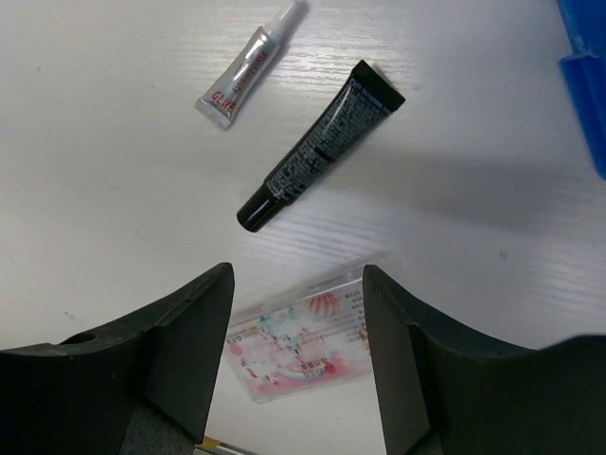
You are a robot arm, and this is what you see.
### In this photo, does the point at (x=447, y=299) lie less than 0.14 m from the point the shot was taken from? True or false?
false

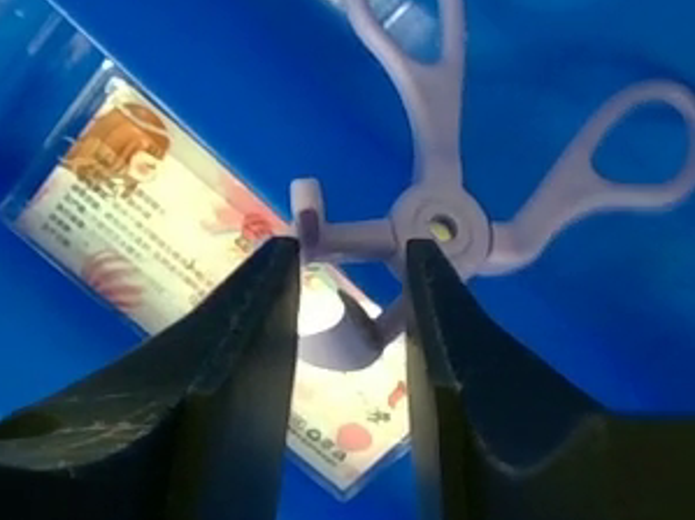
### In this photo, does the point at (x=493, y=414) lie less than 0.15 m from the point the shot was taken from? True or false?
true

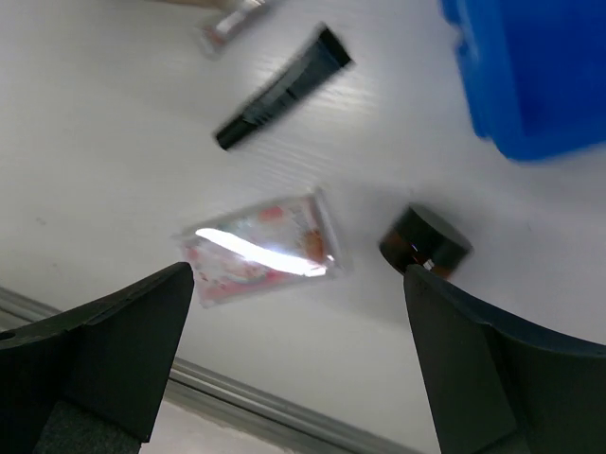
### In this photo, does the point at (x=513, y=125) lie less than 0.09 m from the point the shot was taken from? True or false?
false

